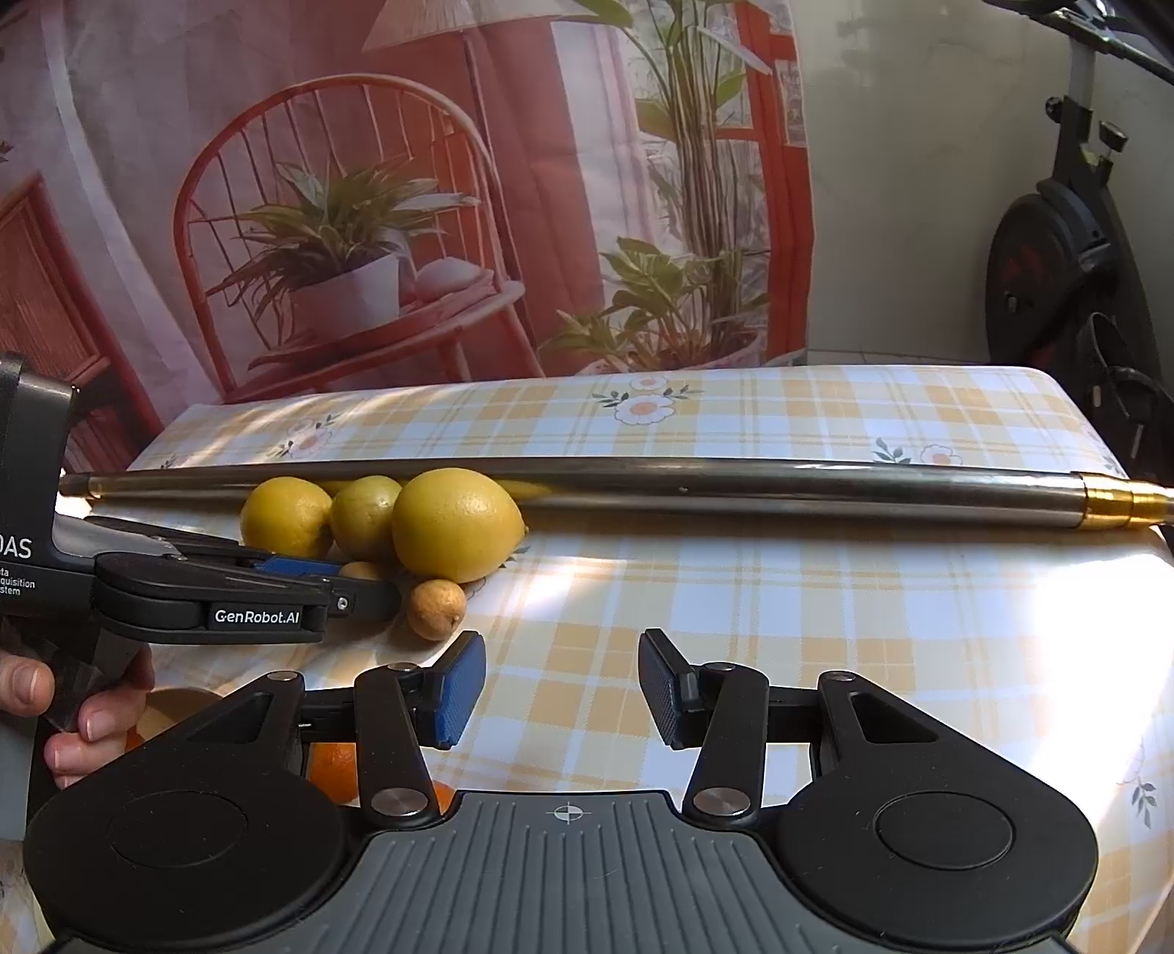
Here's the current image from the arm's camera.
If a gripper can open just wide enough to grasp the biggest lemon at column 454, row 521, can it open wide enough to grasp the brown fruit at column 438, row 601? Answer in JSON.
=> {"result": "yes"}
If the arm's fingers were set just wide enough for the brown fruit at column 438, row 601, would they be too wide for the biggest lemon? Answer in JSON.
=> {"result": "no"}
